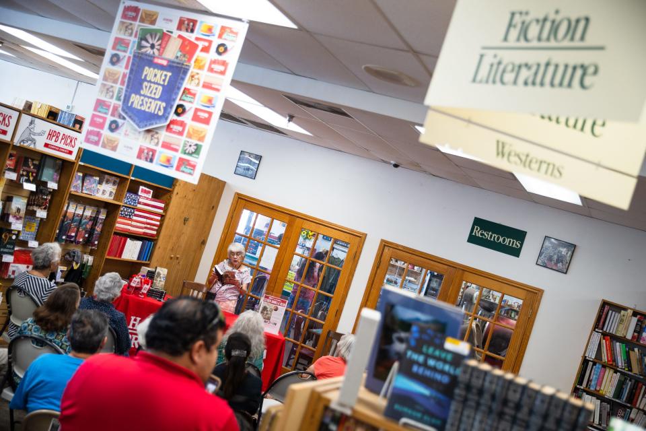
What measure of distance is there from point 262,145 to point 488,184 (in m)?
3.78

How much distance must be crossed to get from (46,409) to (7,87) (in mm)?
11417

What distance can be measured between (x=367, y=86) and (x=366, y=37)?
1190 mm

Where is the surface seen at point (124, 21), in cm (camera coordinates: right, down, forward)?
(-142, -139, 412)

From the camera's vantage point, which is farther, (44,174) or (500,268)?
(500,268)

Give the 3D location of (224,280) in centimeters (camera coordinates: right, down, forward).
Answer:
(-121, 79, 705)

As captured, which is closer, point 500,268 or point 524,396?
point 524,396

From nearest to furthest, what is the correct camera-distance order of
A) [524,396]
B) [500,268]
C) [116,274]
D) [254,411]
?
[524,396] < [254,411] < [116,274] < [500,268]

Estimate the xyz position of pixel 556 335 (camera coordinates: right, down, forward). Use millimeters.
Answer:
(3002, 1534, 7398)

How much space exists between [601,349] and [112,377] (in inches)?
261

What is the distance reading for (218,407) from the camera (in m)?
1.79

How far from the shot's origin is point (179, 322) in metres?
1.90

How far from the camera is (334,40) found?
13.0 feet

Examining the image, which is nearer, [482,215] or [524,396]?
[524,396]

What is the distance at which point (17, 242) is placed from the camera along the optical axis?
6250 millimetres

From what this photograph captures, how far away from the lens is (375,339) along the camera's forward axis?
2.10 m

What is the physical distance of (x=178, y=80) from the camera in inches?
152

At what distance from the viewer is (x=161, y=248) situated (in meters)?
8.32

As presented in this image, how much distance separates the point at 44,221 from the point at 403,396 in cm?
572

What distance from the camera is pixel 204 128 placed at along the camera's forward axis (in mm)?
3775

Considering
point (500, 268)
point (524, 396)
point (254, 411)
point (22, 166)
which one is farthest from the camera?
point (500, 268)

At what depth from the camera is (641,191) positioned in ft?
15.9

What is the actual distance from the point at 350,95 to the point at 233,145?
4.78 metres
